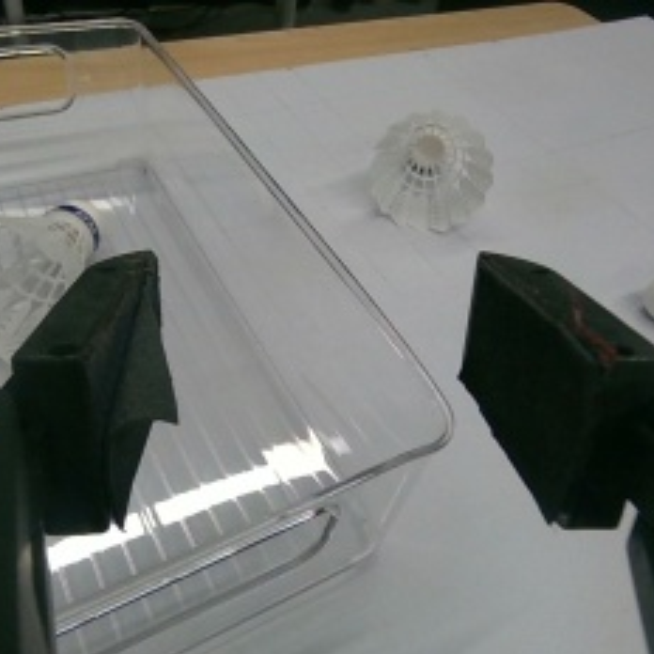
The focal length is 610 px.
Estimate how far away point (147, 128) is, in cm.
33.7
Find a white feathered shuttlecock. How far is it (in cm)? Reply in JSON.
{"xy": [432, 164], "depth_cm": 32.4}
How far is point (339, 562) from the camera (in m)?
0.207
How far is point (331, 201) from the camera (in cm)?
34.4
